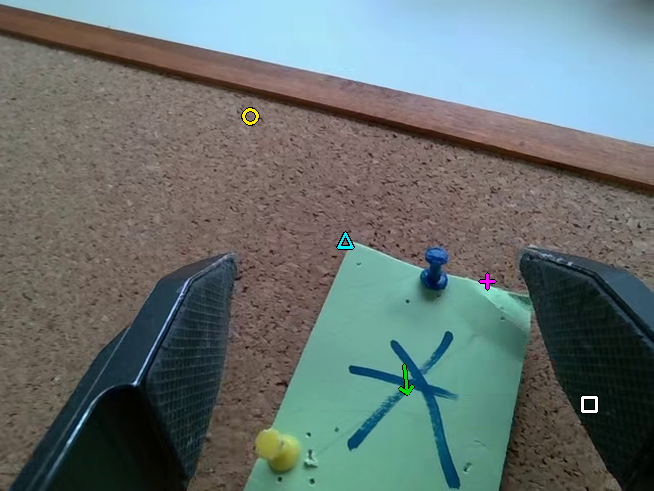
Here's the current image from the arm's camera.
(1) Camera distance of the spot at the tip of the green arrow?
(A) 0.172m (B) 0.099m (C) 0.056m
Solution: (B)
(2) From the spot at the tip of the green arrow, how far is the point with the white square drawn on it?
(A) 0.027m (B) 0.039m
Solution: (B)
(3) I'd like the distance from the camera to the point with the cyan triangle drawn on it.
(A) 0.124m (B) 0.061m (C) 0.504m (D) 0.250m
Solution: (A)
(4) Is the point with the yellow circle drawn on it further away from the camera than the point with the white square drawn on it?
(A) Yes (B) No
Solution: (A)
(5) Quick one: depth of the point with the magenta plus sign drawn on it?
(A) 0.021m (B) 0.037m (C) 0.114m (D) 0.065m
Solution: (C)
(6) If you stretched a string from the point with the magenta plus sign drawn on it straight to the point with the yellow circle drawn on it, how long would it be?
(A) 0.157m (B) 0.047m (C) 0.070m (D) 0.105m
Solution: (D)
